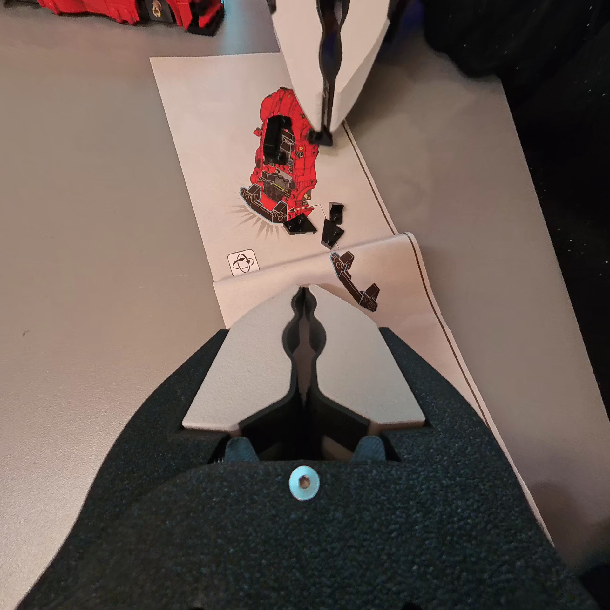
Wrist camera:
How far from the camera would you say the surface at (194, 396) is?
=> It's 7.2 cm away.
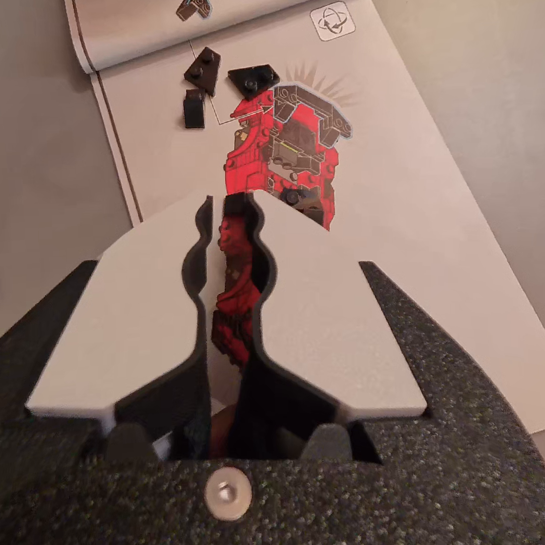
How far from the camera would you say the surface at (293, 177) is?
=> It's 15.3 cm away.
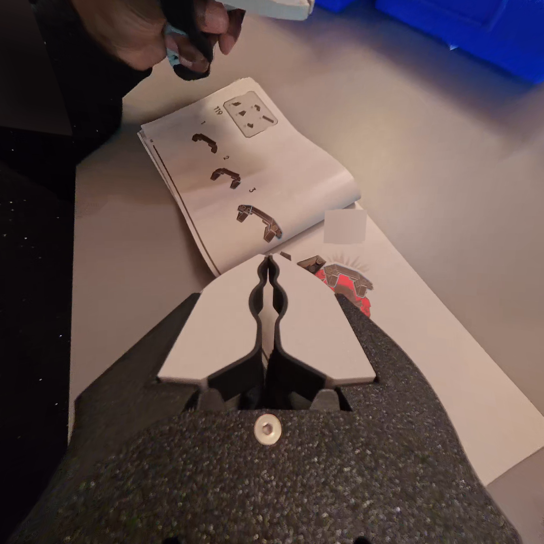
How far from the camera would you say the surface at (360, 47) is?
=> It's 24.5 cm away.
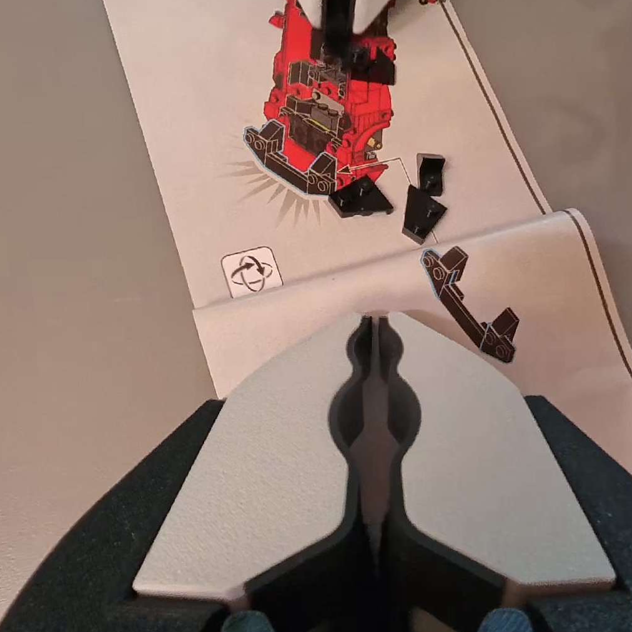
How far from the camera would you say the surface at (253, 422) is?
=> It's 9.1 cm away.
